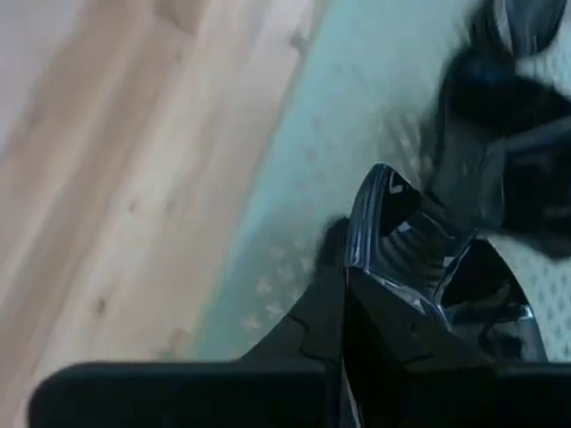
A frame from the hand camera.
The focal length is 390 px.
For this image, determine the depth of the spot at x=177, y=353. In m, please. A rough figure will do. Tell me briefly.
0.29m or so.
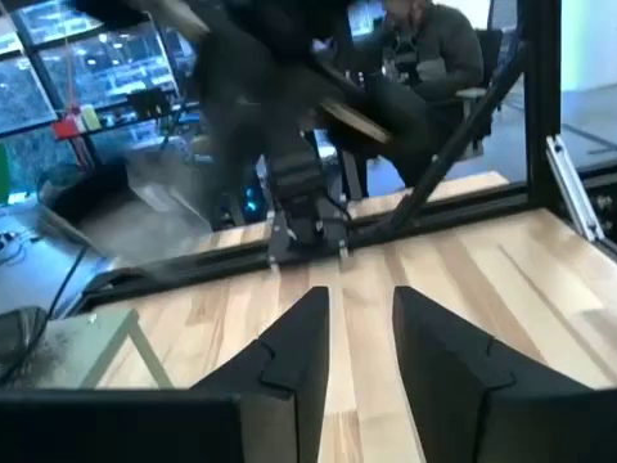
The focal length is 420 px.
For this image, determine the depth of the spot at x=283, y=97. In m, please. A rough figure will do. Tell me briefly.
0.21m or so.
